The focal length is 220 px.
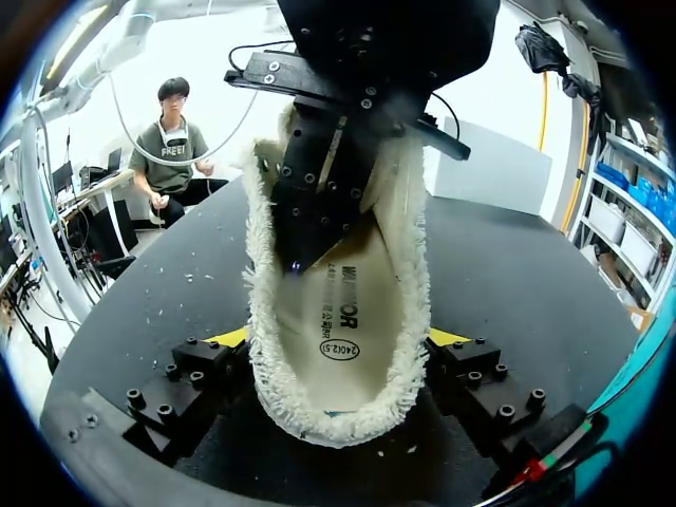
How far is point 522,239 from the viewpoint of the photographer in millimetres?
243

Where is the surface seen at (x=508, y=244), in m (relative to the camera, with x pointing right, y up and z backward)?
(0.220, 0.007, -0.227)

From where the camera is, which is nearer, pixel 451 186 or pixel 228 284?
pixel 228 284

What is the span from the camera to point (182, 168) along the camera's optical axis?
1.012m

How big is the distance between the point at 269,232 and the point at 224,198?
0.274m

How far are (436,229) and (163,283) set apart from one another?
0.290 meters

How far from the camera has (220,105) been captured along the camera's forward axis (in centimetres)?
113.5

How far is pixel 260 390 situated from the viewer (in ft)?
0.198

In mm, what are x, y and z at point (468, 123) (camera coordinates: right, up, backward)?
(213, 208, -276)

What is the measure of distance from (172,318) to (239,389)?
0.283 ft

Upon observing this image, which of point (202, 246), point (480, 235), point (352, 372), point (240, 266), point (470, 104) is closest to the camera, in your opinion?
point (352, 372)

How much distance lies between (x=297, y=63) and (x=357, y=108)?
0.125ft

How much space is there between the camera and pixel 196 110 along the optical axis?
112.7cm

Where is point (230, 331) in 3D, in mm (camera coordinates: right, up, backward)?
(-65, -49, -118)

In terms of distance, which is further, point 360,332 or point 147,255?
point 147,255

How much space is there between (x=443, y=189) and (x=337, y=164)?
30.9 cm

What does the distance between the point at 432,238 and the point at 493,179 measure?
0.786 ft

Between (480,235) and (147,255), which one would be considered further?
(480,235)

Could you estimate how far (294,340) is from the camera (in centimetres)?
9.3

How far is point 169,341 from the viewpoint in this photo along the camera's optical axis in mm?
103

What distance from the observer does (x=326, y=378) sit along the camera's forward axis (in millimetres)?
78

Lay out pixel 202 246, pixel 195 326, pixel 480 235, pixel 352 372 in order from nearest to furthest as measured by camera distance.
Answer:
1. pixel 352 372
2. pixel 195 326
3. pixel 202 246
4. pixel 480 235

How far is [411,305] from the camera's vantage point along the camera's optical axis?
0.080m
